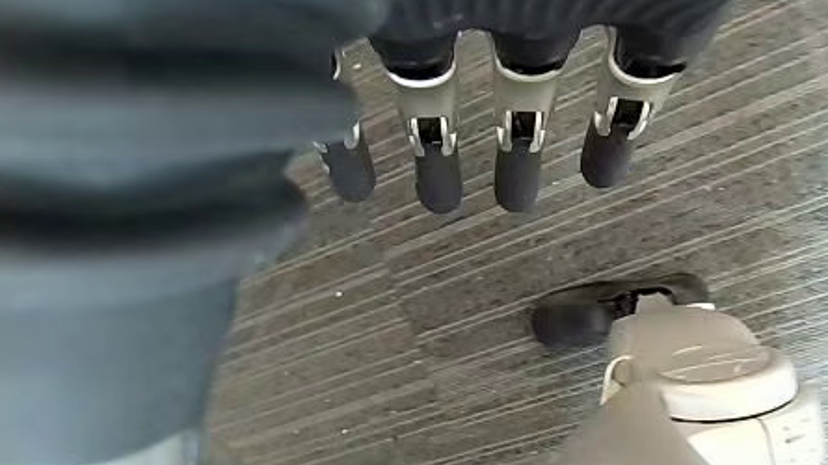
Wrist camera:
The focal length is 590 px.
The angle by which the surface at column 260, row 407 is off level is 0 deg.
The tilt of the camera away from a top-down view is 19 deg.
